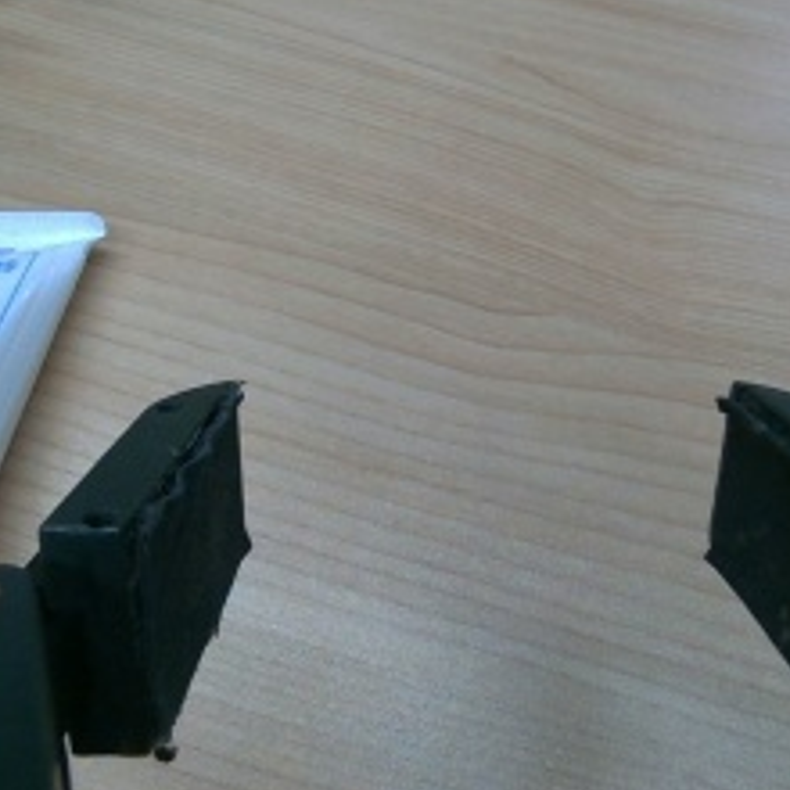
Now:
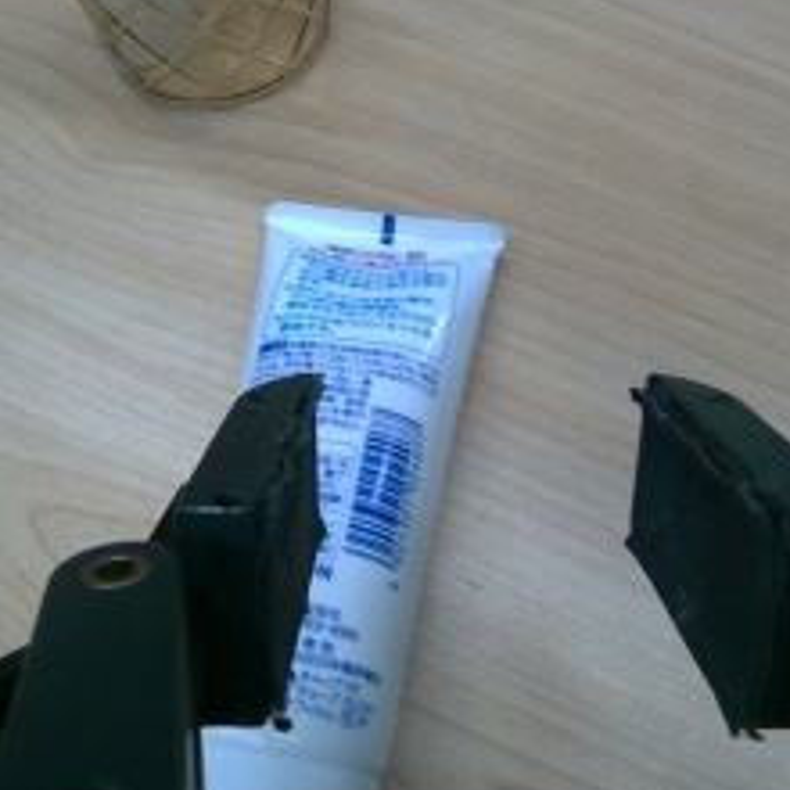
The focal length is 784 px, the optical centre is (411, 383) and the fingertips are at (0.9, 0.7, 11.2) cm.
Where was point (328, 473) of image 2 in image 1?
out of view
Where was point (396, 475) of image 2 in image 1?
out of view
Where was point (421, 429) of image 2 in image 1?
out of view
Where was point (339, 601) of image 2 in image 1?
out of view
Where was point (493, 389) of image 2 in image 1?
[82, 382]
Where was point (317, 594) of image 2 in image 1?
out of view
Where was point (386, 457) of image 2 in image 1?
out of view
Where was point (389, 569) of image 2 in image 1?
out of view
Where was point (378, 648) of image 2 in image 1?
out of view
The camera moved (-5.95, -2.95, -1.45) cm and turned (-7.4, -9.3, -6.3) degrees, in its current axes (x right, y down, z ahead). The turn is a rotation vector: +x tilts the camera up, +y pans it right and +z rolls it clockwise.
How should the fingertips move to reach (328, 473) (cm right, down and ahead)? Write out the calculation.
Match in image 1: out of view, so can't triangulate
Depth ≈ 14.6 cm
Right of the camera = (x - centre x) * depth / focal length = (328 - 411) * 14.6 / 784 = -1.5 cm
Down from the camera = (y - centre y) * depth / focal length = (473 - 383) * 14.6 / 784 = 1.7 cm
Offset = (right, down, depth) - fingertips = (-1.5, 1.7, 14.6) - (0.9, 0.7, 11.2) = (-2.4, 1.0, 3.4) cm
Between the fingers? no
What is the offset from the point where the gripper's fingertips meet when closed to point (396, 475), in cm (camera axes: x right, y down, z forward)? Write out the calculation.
Match in image 1: out of view, so can't triangulate
Depth ≈ 15.0 cm
Right of the camera = (x - centre x) * depth / focal length = (396 - 411) * 15.0 / 784 = -0.3 cm
Down from the camera = (y - centre y) * depth / focal length = (475 - 383) * 15.0 / 784 = 1.8 cm
Offset = (right, down, depth) - fingertips = (-0.3, 1.8, 15.0) - (0.9, 0.7, 11.2) = (-1.2, 1.1, 3.8) cm
Between the fingers? no
